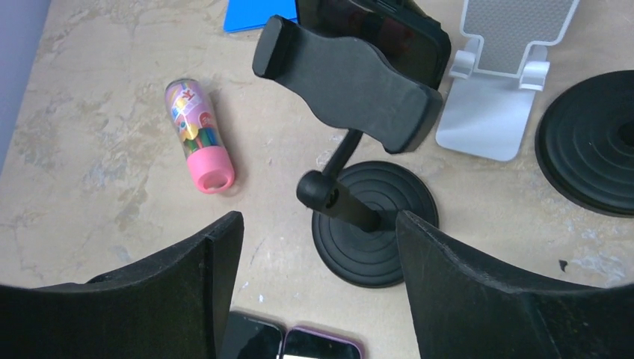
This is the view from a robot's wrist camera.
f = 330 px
<question>How far left or right of the fingertips is the empty clamp stand near (351, 83) in millimetres? Leave out the unit. Count right as positive.</question>
<answer>13</answer>
<question>If we only count the gripper's forward direction, how far is the empty clamp stand near (351, 83) from the fingertips in millimetres? Leave out the unit.</question>
<answer>32</answer>
